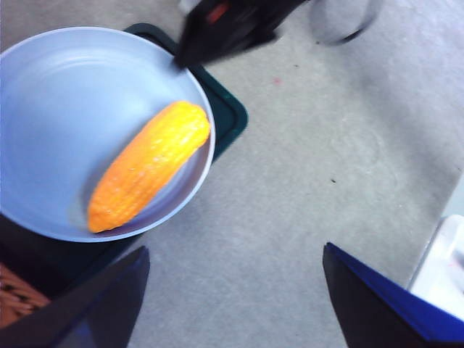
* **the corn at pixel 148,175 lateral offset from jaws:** left: 73 millimeters
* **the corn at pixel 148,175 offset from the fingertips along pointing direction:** 145 millimeters
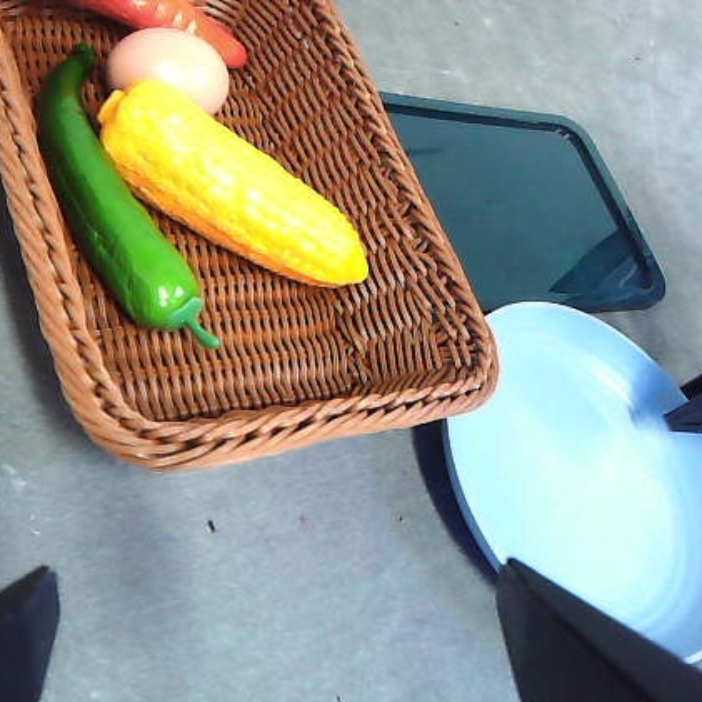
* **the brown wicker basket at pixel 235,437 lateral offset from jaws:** left: 17 millimeters
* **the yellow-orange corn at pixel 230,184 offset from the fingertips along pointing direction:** 235 millimeters
